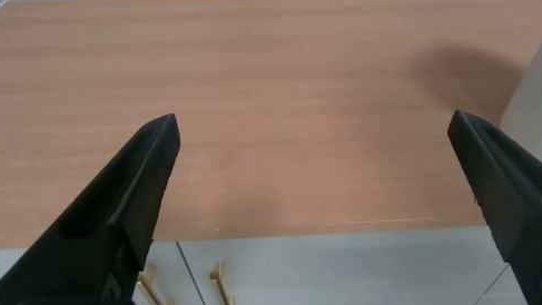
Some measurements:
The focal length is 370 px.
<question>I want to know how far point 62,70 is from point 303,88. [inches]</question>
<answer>13 inches</answer>
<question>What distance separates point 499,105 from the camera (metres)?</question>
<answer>0.43 metres</answer>
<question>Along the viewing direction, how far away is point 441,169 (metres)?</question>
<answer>0.35 metres</answer>
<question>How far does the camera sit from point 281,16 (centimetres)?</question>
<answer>61 centimetres</answer>
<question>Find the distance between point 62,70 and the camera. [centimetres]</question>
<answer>50 centimetres</answer>
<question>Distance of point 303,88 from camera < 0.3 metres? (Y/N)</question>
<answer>N</answer>
